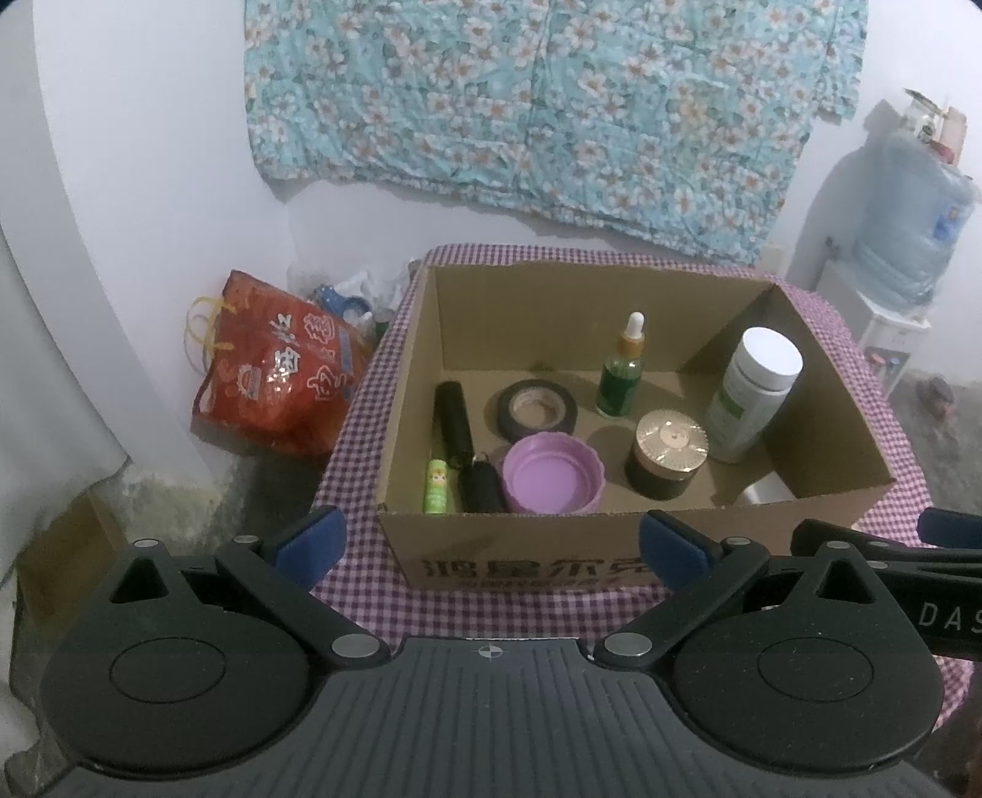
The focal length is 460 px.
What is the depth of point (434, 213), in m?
1.015
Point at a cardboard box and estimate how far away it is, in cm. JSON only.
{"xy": [485, 328], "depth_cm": 38.8}
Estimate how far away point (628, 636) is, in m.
0.063
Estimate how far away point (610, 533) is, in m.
0.214
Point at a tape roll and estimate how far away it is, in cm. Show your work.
Position in the image: (529, 406)
Edge pixels: (496, 414), (575, 403)
Apparent size = √((575 - 496)² + (414 - 403)²) = 80 px
Physical size ≈ 6.6 cm
Depth = focal length × physical size / apparent size = 460 × 6.6 / 80 = 38.0 cm
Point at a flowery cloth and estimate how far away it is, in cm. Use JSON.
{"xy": [652, 120], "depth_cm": 78.0}
